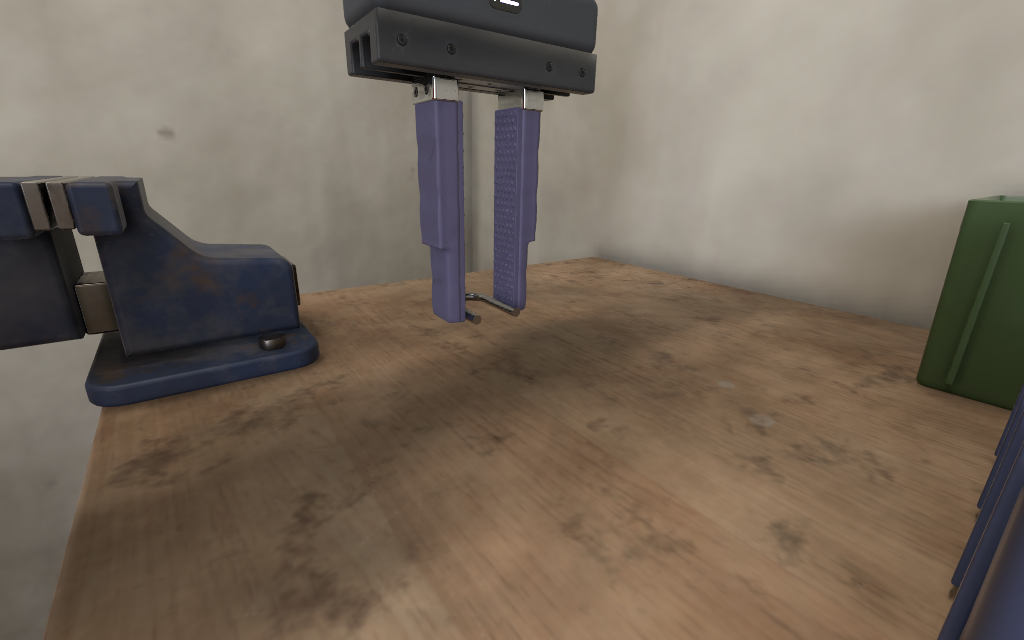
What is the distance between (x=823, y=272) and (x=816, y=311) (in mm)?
51

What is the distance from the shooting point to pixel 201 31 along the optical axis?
696 mm

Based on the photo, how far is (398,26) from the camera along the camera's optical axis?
19.4cm

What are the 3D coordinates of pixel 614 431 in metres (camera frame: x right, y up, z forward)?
(0.057, -0.062, 0.249)

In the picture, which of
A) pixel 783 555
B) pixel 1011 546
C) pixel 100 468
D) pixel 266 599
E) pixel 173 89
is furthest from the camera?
pixel 173 89

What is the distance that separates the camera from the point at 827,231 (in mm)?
487

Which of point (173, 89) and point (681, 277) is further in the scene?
point (173, 89)

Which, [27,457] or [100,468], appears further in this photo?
[27,457]

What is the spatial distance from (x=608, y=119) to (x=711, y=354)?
1.570ft

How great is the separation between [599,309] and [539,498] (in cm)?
29.8

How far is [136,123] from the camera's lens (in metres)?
0.68

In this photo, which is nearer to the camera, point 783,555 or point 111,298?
point 783,555

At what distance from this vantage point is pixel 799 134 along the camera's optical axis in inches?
19.39

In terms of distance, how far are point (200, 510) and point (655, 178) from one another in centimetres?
63.7

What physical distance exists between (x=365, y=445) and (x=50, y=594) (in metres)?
0.99

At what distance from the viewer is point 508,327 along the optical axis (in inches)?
16.14

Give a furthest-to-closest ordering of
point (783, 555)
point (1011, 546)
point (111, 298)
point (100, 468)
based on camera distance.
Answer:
point (111, 298), point (100, 468), point (783, 555), point (1011, 546)

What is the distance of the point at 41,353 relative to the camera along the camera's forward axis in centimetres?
68.7

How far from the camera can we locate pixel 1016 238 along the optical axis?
10.31 inches

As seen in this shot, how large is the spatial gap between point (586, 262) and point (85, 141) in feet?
2.49

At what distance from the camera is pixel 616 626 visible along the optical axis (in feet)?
0.47

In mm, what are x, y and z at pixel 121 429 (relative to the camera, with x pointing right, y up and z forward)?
(-209, -59, 241)

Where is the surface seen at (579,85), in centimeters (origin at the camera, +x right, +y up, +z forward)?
(3.8, 13.3, 25.5)
